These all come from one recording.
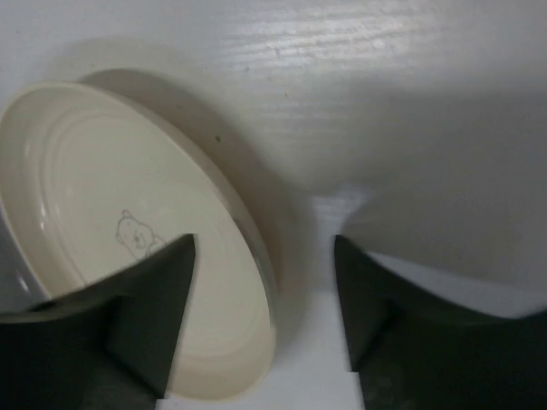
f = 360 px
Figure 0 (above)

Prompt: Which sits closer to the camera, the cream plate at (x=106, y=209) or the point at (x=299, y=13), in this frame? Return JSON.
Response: {"result": "point at (x=299, y=13)"}

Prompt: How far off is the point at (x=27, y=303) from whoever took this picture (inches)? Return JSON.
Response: {"result_in": 13.0}

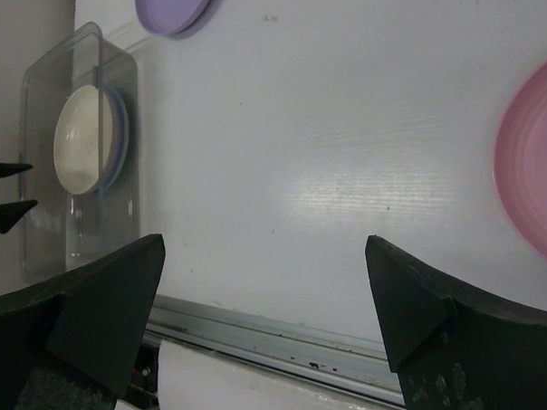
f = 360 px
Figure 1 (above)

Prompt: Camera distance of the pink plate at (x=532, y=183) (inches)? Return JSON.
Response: {"result_in": 11.0}

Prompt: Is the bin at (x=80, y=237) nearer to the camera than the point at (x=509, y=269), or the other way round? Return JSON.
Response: {"result": "point at (x=509, y=269)"}

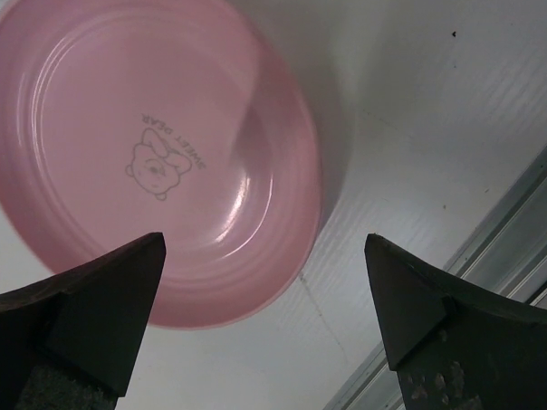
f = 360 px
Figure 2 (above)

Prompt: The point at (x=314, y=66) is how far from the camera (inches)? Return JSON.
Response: {"result_in": 6.6}

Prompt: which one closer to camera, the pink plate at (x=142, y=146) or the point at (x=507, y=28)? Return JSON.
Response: {"result": "point at (x=507, y=28)"}

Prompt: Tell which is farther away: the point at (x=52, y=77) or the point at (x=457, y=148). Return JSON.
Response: {"result": "point at (x=52, y=77)"}

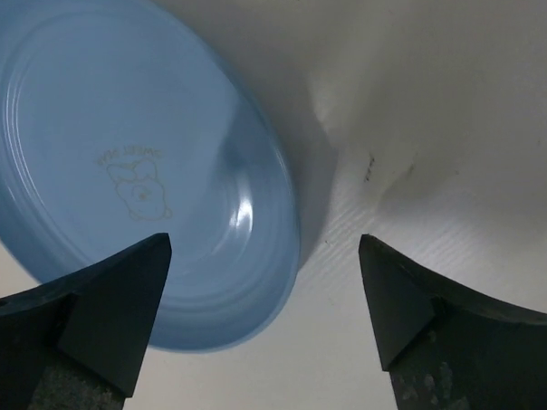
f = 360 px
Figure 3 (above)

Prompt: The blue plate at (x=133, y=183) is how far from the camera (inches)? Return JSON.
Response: {"result_in": 7.6}

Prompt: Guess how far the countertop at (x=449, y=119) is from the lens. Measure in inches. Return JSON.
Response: {"result_in": 5.1}

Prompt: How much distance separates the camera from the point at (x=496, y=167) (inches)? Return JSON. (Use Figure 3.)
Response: {"result_in": 5.2}

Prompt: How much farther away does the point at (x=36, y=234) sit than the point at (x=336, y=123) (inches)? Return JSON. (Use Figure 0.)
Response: {"result_in": 4.8}

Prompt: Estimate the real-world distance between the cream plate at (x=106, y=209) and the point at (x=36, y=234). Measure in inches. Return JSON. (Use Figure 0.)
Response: {"result_in": 3.0}

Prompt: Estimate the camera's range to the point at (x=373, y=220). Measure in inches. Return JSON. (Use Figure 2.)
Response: {"result_in": 7.6}

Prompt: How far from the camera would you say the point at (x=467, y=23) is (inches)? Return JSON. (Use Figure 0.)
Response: {"result_in": 3.8}

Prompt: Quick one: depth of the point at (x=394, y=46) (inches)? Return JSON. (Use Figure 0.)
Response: {"result_in": 4.3}

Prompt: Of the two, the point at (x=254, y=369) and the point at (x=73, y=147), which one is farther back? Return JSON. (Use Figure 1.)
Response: {"result": "point at (x=73, y=147)"}

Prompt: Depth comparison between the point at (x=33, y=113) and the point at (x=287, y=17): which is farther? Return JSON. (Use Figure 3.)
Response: {"result": "point at (x=33, y=113)"}

